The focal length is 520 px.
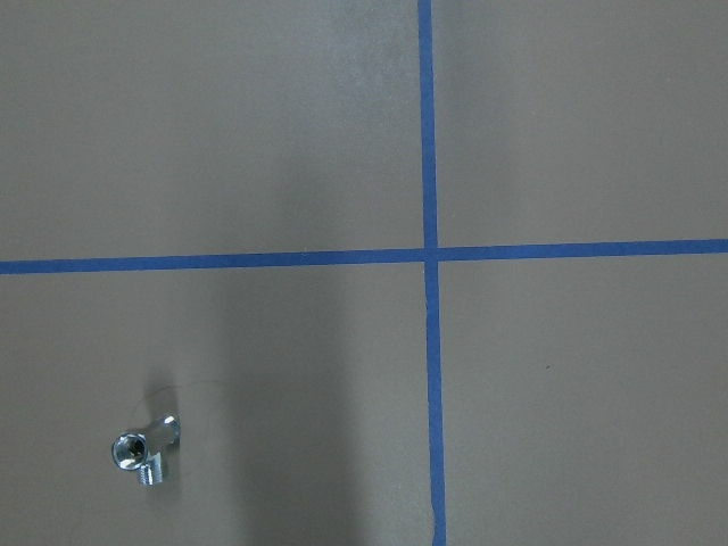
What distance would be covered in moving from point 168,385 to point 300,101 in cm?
23.8

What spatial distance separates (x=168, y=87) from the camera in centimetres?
40.7

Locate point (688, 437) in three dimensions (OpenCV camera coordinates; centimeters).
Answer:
(23.4, 12.0, 37.7)

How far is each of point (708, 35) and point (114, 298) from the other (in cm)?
48.8

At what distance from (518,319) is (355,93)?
208mm

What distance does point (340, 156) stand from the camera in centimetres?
39.8

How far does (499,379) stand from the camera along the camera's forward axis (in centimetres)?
38.5

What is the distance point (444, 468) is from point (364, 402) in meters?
0.075

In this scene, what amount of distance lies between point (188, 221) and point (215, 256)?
0.035m

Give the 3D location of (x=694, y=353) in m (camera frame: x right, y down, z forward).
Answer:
(0.239, 0.060, 0.379)

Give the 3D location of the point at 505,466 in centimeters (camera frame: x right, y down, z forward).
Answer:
(10.3, 14.3, 38.3)

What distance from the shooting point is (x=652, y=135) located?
1.265 ft

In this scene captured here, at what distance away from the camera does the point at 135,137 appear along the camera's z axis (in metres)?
0.407

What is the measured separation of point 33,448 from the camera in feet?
1.317

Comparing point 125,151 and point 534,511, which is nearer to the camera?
point 534,511

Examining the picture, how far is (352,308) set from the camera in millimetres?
393

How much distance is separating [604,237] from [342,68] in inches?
9.15

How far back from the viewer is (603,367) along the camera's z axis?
1.253ft

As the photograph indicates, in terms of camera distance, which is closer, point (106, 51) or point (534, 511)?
point (534, 511)

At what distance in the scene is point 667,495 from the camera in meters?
0.376
